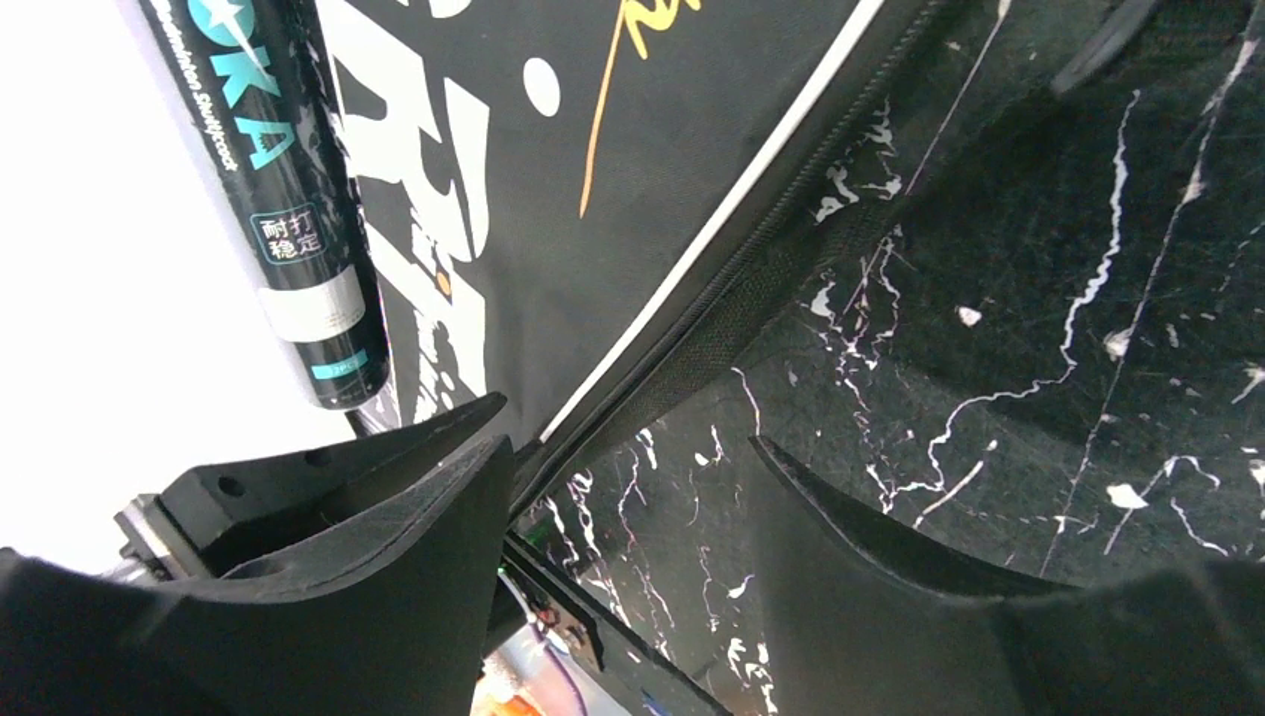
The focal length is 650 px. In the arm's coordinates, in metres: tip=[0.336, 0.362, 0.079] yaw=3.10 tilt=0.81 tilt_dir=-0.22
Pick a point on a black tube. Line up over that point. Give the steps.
Black tube: pixel (230, 41)
Going straight down, the gripper lands at: (783, 336)
Error right in the picture ≈ -0.263 m
Error up in the picture ≈ 0.034 m
Picture right, in the arm's axes = (cos(yaw), sin(yaw)) = (cos(3.10), sin(3.10)) = (-0.999, 0.042)
Picture up, in the arm's axes = (-sin(yaw), cos(yaw)) = (-0.042, -0.999)
Move = error right × picture right + error up × picture up = -0.263 × (-0.999, 0.042) + 0.034 × (-0.042, -0.999) = (0.261, -0.045) m
Goal = tip + move = (0.336, 0.362) + (0.261, -0.045) = (0.597, 0.317) m
Length of the move = √(0.261² + (-0.045)²) = 0.265 m
Already lined up (within 0.02 m)? 0.265 ≥ 0.02, so no
